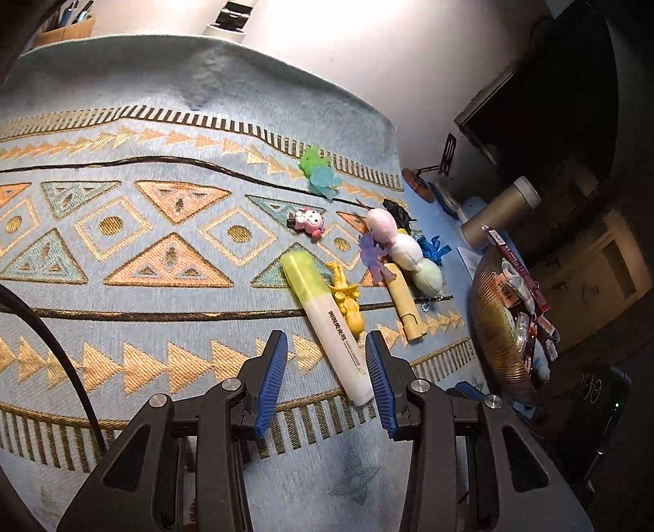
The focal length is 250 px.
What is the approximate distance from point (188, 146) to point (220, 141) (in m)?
0.035

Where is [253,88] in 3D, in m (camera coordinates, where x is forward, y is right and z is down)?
(0.217, -0.079, -0.206)

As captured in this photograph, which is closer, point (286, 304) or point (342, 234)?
point (286, 304)

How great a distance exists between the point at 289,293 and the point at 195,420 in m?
0.120

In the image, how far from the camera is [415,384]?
0.252 feet

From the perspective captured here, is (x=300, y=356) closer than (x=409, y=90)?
Yes

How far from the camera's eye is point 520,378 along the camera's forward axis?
19.7cm

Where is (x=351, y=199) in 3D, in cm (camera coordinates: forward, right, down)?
(29.4, 3.3, -8.8)

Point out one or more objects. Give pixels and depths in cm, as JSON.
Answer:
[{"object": "yellow highlighter", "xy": [327, 319], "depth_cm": 16.5}]

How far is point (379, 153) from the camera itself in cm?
36.3

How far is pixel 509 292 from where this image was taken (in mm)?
243

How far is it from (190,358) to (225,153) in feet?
0.559

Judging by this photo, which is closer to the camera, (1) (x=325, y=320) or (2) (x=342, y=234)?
(1) (x=325, y=320)

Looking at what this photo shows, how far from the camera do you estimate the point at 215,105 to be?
0.213 m

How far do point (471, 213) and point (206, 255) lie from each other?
0.642 m

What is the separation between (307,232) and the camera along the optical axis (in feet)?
0.708

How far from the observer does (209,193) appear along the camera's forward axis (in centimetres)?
18.1

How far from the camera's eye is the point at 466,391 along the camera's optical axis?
0.183 m
